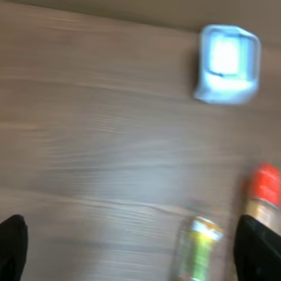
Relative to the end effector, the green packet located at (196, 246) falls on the right.
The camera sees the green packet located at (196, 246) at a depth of 426 millimeters.
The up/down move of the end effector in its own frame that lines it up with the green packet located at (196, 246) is 275 millimeters down.
